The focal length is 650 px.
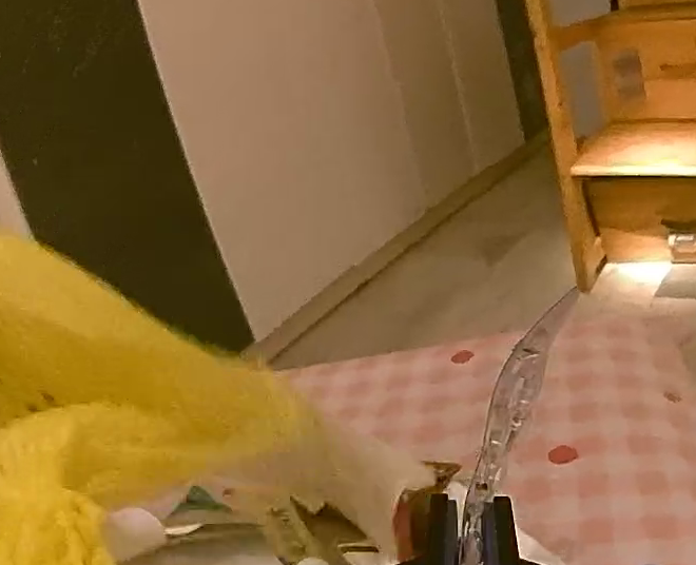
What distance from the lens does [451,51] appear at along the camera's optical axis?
2.076 metres

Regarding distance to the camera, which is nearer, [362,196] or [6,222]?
[6,222]

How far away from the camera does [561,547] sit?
251 millimetres

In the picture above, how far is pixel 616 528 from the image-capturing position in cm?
24.9

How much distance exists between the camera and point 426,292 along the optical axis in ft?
5.318

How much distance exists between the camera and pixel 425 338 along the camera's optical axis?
140.0 centimetres

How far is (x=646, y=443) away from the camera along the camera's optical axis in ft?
0.978

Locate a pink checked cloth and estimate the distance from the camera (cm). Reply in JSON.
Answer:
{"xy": [618, 403], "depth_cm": 33.3}

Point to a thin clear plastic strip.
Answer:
(523, 381)

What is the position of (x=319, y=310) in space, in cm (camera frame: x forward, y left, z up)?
(164.6, 7.4, -7.0)

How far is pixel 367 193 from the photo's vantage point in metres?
1.780

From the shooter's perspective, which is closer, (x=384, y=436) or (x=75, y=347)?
(x=75, y=347)

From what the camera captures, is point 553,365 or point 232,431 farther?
point 553,365

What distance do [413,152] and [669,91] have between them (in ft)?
2.603

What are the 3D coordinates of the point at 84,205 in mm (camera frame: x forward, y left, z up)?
(1153, 499, 154)

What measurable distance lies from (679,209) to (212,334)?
1053mm

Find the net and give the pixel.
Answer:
(91, 381)

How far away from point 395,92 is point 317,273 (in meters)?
0.618

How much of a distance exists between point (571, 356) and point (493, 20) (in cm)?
220.1

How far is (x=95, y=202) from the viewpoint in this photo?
45.94 inches
